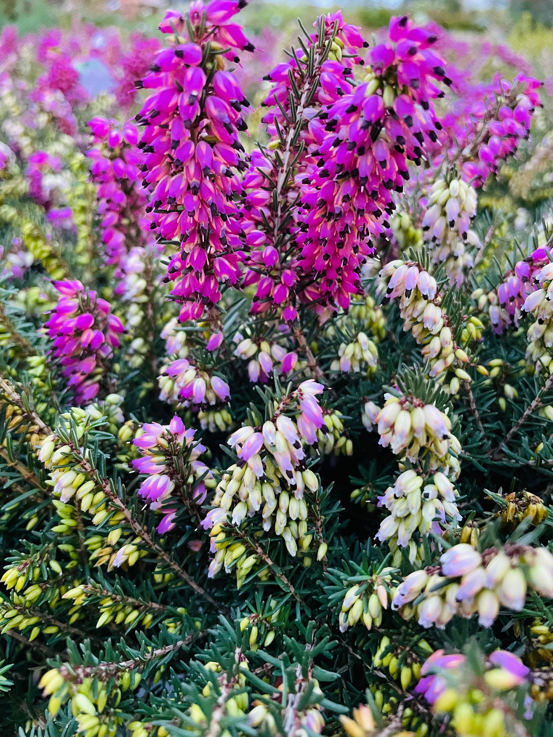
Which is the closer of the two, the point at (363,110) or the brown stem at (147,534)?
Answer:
the point at (363,110)
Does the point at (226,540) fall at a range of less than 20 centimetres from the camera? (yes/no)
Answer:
yes
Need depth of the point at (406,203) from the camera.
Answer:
19.5 centimetres
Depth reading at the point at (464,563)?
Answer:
10.1 centimetres
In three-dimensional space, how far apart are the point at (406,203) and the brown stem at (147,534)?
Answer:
12.0 centimetres
